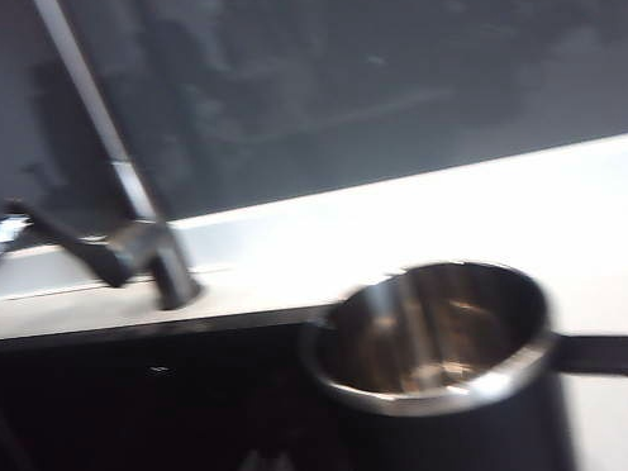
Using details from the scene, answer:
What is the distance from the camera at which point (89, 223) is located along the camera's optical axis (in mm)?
643

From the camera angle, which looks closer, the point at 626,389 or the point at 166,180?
the point at 626,389

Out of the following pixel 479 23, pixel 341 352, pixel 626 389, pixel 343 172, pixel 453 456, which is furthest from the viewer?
pixel 343 172

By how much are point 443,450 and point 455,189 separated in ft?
1.173

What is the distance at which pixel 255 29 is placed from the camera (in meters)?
0.505

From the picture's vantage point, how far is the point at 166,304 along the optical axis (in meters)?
0.551

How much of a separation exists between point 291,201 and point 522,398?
41.1cm

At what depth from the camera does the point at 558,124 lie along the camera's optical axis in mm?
472

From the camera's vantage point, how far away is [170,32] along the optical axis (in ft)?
1.724

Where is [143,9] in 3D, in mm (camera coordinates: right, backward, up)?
(-151, -522, 200)

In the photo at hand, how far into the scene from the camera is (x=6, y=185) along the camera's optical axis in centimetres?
65.0

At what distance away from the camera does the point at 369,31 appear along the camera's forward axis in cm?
48.2

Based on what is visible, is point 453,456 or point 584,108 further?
point 584,108

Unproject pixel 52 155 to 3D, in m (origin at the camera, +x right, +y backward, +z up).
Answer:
(-0.274, -0.616, 0.084)

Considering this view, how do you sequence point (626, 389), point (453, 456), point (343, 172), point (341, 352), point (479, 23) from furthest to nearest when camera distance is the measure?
point (343, 172) → point (479, 23) → point (626, 389) → point (341, 352) → point (453, 456)

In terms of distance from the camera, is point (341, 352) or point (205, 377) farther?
point (205, 377)

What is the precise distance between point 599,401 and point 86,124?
0.518 metres

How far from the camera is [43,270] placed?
2.190 ft

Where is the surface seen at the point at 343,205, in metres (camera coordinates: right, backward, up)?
(0.027, -0.530, 0.027)

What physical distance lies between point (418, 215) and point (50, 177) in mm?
397

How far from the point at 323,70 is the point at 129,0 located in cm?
18.3

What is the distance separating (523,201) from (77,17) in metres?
0.431

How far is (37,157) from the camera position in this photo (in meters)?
0.623
